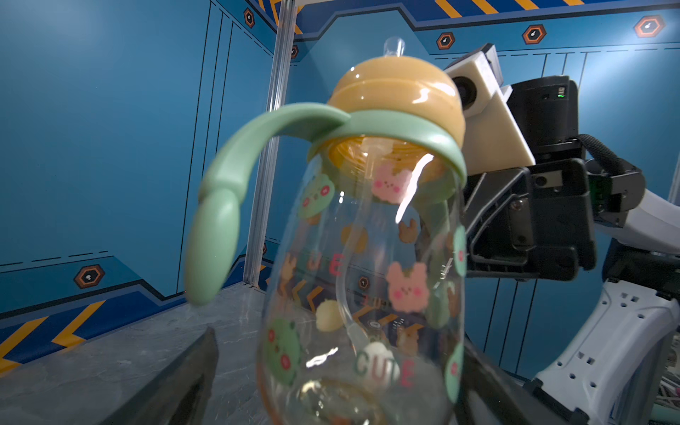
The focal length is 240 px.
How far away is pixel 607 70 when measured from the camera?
518 millimetres

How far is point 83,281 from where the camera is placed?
1.541ft

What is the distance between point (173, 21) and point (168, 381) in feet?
2.314

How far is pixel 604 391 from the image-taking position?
28.8 cm

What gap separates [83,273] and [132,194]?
0.545ft

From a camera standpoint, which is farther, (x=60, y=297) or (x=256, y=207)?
(x=256, y=207)

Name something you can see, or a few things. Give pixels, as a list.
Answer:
- glass (368, 294)

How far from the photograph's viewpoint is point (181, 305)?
663 mm

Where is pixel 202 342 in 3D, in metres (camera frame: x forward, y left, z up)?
(0.082, 0.045, -0.043)

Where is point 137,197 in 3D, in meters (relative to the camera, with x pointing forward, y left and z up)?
(0.528, 0.433, 0.023)

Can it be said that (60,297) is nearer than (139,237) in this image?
Yes

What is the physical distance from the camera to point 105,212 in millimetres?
482

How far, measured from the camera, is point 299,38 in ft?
2.687

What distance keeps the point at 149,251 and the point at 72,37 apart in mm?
405

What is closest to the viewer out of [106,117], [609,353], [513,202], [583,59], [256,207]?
[513,202]

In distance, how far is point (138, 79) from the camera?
19.25 inches

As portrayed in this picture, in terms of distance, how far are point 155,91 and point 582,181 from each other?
69.7 centimetres

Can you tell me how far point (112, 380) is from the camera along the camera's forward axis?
0.391 metres
